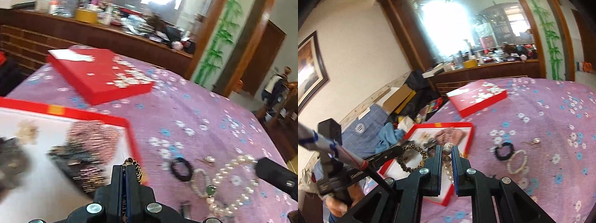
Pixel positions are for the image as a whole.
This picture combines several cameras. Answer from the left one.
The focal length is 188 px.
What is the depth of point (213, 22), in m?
0.726
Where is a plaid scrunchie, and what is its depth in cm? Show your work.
Location: (95, 135)
Opposite edges: (73, 123), (115, 149)
Apparent size = sqrt((115 - 73)^2 + (149 - 123)^2) = 49 px
Actual size ≈ 7.8 cm
Distance = focal length * actual size / apparent size = 188 * 7.8 / 49 = 29.9 cm
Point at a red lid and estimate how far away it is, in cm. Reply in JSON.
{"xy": [101, 74], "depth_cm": 46.8}
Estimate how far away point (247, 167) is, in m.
0.415
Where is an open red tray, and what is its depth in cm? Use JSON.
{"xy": [4, 104], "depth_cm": 29.2}
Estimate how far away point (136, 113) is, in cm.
44.7
